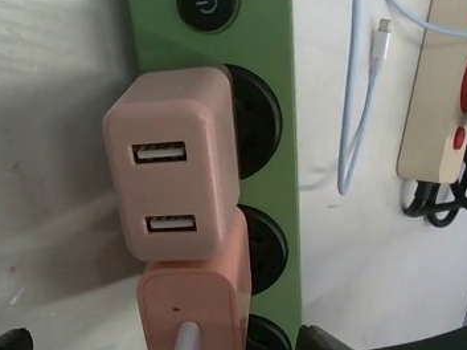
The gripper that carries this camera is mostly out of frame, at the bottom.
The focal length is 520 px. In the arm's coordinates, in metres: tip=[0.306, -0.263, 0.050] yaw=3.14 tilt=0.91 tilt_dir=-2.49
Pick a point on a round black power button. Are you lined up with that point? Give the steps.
Round black power button: at (211, 0)
Going straight down, the gripper lands at: (165, 334)
Error right in the picture ≈ 0.025 m
Error up in the picture ≈ 0.089 m
Picture right, in the arm's axes = (cos(yaw), sin(yaw)) = (cos(3.14), sin(3.14)) = (-1.000, 0.002)
Picture up, in the arm's axes = (-sin(yaw), cos(yaw)) = (-0.002, -1.000)
Move = error right × picture right + error up × picture up = 0.025 × (-1.000, 0.002) + 0.089 × (-0.002, -1.000) = (-0.025, -0.089) m
New position = tip + move = (0.306, -0.263) + (-0.025, -0.089) = (0.281, -0.352) m
Length of the move = √((-0.025)² + (-0.089)²) = 0.092 m
Lined up (within 0.02 m)? 0.092 ≥ 0.02, so no
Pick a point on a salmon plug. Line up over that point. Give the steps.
Salmon plug: at (192, 317)
Going straight down, the gripper lands at: (165, 334)
Error right in the picture ≈ 0.000 m
Error up in the picture ≈ 0.009 m
Picture right, in the arm's axes = (cos(yaw), sin(yaw)) = (cos(3.14), sin(3.14)) = (-1.000, 0.002)
Picture up, in the arm's axes = (-sin(yaw), cos(yaw)) = (-0.002, -1.000)
Move = error right × picture right + error up × picture up = 0.000 × (-1.000, 0.002) + 0.009 × (-0.002, -1.000) = (0.000, -0.009) m
New position = tip + move = (0.306, -0.263) + (0.000, -0.009) = (0.306, -0.272) m
Length of the move = √(0.000² + (-0.009)²) = 0.009 m
Lined up before the move (within 0.02 m)? 0.009 < 0.02, so yes
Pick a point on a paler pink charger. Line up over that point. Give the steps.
Paler pink charger: at (173, 166)
Going straight down, the gripper lands at: (165, 334)
Error right in the picture ≈ -0.006 m
Error up in the picture ≈ 0.050 m
Picture right, in the arm's axes = (cos(yaw), sin(yaw)) = (cos(3.14), sin(3.14)) = (-1.000, 0.002)
Picture up, in the arm's axes = (-sin(yaw), cos(yaw)) = (-0.002, -1.000)
Move = error right × picture right + error up × picture up = -0.006 × (-1.000, 0.002) + 0.050 × (-0.002, -1.000) = (0.006, -0.050) m
New position = tip + move = (0.306, -0.263) + (0.006, -0.050) = (0.312, -0.313) m
Length of the move = √(0.006² + (-0.050)²) = 0.050 m
Lined up before the move (within 0.02 m)? 0.050 ≥ 0.02, so no
